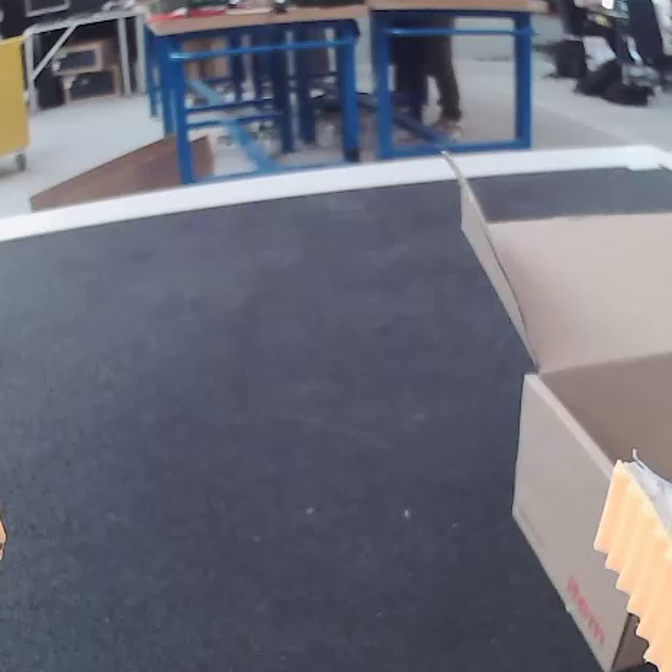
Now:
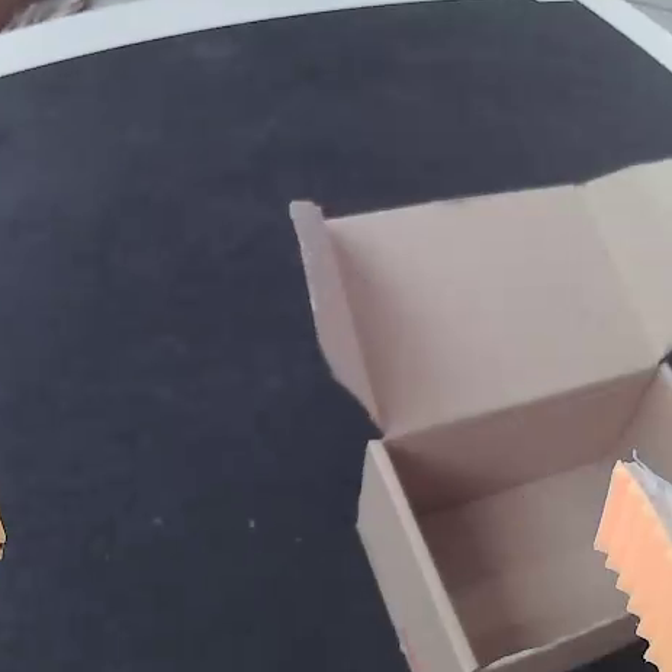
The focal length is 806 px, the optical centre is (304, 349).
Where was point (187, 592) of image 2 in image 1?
[338, 563]
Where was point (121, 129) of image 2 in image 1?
[262, 253]
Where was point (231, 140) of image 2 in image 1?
[367, 260]
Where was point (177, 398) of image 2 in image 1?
[327, 423]
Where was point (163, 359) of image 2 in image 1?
[312, 397]
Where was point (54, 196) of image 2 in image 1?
[201, 293]
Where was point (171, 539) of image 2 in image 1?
[322, 522]
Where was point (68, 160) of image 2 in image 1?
[213, 271]
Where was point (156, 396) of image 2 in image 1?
[306, 422]
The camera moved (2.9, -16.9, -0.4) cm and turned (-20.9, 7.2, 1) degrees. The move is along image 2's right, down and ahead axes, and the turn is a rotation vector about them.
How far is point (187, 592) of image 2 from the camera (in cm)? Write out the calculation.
Same point in image 1: (338, 563)
Lens distortion: too large to triangulate
Depth by eye ≈ 40.8 cm
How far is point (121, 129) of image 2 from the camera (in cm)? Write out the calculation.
Same point in image 1: (262, 253)
Lens distortion: too large to triangulate
Depth by eye ≈ 71.0 cm
